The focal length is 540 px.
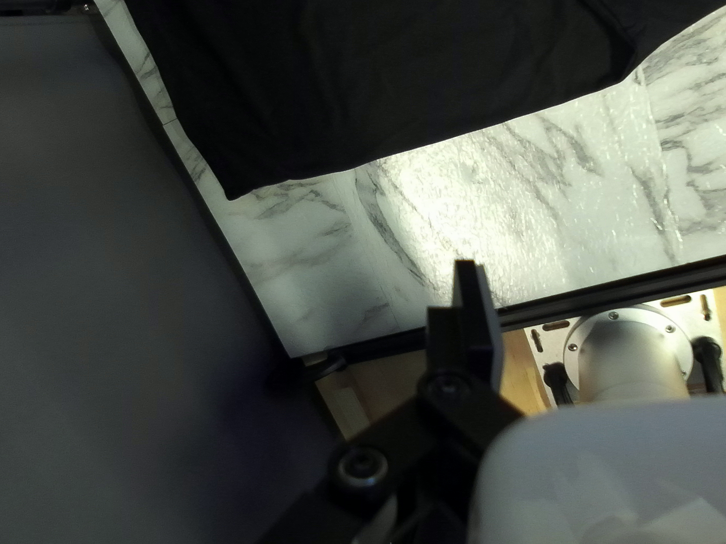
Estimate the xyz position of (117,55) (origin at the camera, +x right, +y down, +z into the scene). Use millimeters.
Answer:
(-254, -225, 595)

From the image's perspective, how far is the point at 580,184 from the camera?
1.634ft

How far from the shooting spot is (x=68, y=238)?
0.517m

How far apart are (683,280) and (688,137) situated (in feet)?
0.445

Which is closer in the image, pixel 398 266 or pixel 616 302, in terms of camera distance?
pixel 616 302

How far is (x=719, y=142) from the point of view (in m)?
0.445

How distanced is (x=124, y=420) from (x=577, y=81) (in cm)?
50.4

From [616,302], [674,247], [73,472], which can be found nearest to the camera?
[73,472]

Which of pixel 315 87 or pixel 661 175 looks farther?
pixel 315 87

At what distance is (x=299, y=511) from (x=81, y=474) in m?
0.458

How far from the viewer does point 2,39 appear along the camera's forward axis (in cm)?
51.6

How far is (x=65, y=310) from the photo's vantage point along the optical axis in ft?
1.624

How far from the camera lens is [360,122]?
53.7 centimetres

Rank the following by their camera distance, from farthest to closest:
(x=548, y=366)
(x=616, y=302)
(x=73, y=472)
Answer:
(x=548, y=366) > (x=616, y=302) > (x=73, y=472)

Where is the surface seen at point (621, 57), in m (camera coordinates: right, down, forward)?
(0.212, -0.176, 0.433)

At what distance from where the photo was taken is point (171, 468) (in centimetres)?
54.1

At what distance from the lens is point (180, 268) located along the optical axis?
0.618 meters

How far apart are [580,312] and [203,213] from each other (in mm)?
435

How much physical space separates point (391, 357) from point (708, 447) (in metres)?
0.582

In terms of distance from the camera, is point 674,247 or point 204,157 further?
point 204,157

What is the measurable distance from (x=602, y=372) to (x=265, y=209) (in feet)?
1.270

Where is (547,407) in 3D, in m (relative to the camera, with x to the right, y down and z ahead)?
(0.217, 0.160, 0.622)

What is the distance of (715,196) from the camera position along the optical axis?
464mm
